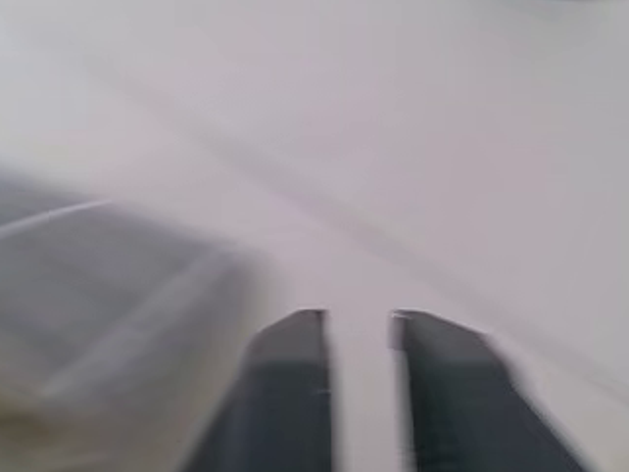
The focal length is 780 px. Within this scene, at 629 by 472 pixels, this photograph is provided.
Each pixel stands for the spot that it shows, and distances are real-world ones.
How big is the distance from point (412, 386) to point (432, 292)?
0.611 feet

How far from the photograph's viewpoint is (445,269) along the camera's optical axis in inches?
11.03

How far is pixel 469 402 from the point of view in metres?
0.073

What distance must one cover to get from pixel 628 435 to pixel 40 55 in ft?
0.998

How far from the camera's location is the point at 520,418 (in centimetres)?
7.3

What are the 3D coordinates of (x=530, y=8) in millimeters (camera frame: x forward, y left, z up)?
(510, -138, 146)

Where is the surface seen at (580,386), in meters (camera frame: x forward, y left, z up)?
(0.239, -0.082, -0.047)

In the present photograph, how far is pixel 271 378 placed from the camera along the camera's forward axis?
0.247ft

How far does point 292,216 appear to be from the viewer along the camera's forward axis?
0.960 feet

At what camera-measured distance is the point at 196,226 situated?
27.3 centimetres

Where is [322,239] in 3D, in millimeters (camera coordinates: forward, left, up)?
(283, -3, -2)

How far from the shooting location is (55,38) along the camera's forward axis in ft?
1.273

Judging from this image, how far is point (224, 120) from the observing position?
34.7cm

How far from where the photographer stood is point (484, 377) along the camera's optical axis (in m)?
0.077

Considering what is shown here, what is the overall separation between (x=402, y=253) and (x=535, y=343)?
0.058 meters
